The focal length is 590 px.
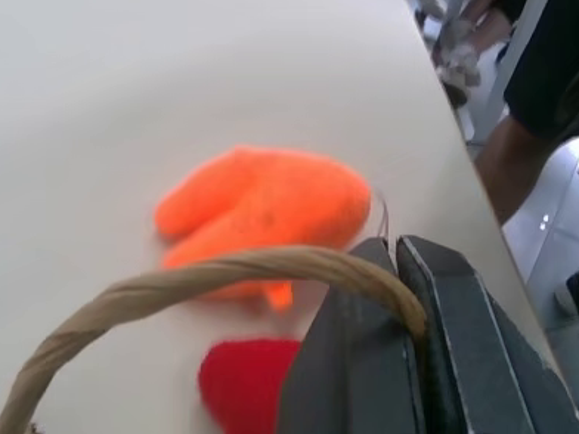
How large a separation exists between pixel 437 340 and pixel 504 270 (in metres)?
0.294

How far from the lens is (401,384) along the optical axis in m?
0.061

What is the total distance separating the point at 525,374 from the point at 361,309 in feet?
0.066

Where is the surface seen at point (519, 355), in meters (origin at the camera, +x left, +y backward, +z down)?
(-0.026, -0.065, 0.016)

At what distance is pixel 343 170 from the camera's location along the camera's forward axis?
1.043ft

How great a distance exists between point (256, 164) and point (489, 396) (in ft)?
0.877

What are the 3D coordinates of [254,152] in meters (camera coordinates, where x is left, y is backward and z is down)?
(0.019, -0.328, -0.036)

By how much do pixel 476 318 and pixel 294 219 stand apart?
0.217 metres

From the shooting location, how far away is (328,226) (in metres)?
0.288

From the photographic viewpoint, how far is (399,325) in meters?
0.068

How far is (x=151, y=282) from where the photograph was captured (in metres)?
0.068

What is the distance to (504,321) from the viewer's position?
0.069 metres

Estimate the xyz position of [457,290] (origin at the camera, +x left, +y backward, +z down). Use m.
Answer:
(-0.021, -0.072, 0.009)

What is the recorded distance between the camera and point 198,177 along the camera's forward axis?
323 mm

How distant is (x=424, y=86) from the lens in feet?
1.721

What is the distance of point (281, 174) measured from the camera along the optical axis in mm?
310

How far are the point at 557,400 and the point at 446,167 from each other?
1.210ft
